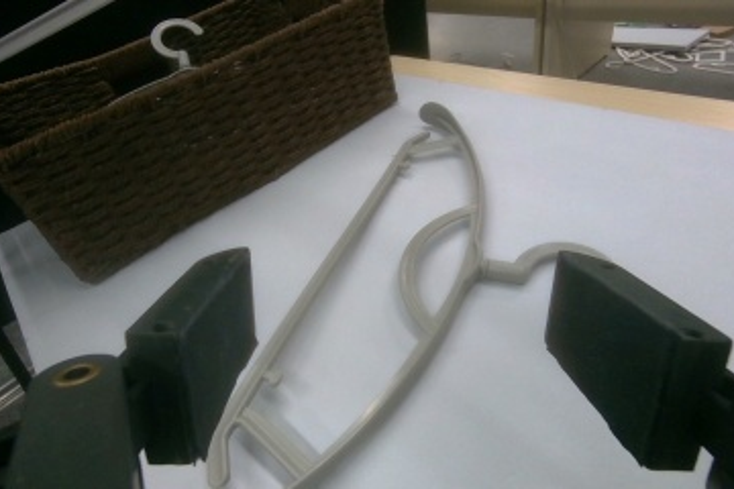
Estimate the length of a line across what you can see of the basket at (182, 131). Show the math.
Physical span ≈ 36.7 cm
Opposite edges: (9, 195), (387, 60)
Apparent span = √((387 − 9)² + (195 − 60)²) = 401 px
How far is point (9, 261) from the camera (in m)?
0.42
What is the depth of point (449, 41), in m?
2.14
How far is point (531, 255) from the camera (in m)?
0.29
